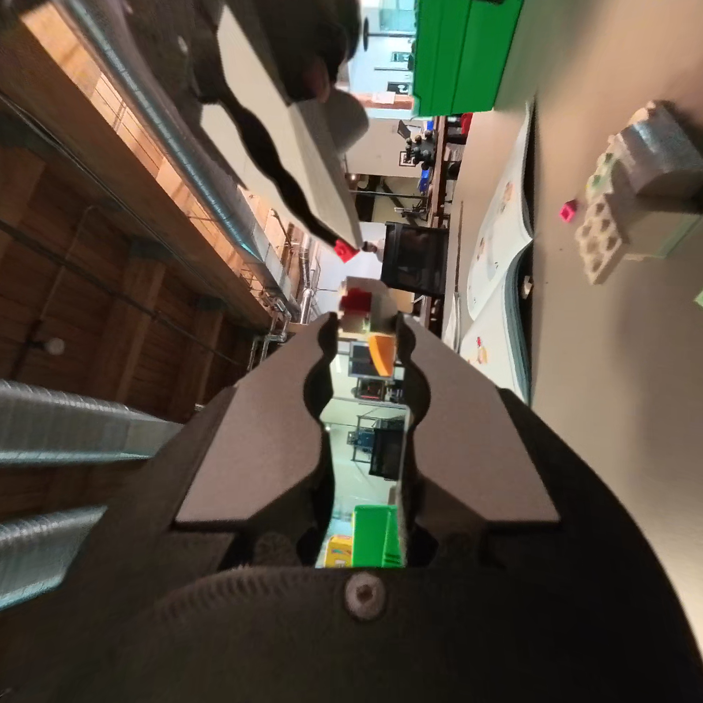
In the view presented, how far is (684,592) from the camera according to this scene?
90mm

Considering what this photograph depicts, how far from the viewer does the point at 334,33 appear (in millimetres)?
175

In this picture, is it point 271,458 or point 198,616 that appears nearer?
point 198,616

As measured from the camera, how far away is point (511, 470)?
71 mm

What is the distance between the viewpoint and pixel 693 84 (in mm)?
107

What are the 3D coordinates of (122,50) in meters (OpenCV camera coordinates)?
(-1.340, -1.782, 2.192)

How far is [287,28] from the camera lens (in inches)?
5.59

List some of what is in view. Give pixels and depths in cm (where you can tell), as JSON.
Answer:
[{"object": "grey-and-white partial build", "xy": [648, 186], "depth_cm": 10.2}, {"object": "pink stud", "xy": [568, 210], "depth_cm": 18.0}, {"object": "open instruction booklet", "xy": [491, 278]}, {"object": "red brick", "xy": [344, 251], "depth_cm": 18.5}]

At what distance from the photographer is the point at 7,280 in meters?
2.48

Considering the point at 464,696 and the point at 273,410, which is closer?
the point at 464,696

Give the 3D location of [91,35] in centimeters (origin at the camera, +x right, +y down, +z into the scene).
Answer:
(-144.1, -177.3, 208.5)

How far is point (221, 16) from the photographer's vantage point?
0.473 ft

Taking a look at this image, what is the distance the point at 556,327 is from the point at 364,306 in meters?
0.12

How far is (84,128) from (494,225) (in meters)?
2.96

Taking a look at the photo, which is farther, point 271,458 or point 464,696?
point 271,458

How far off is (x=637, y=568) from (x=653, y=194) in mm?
107

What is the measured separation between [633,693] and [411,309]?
2933mm

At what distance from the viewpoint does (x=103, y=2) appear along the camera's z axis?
2.00m
